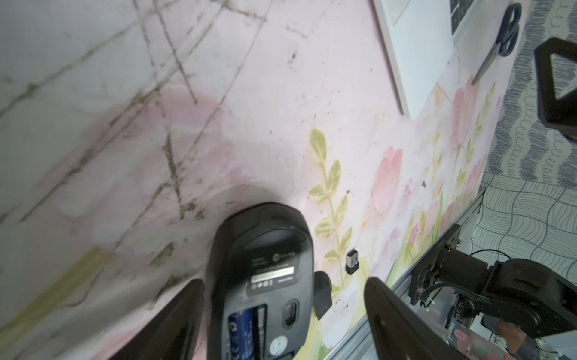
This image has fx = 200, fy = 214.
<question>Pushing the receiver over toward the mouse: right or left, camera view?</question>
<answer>left</answer>
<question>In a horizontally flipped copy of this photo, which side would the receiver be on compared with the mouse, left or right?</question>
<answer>left</answer>
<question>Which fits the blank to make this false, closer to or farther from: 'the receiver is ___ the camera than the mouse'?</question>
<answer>closer to</answer>
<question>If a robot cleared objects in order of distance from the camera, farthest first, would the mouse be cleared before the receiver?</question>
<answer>no</answer>
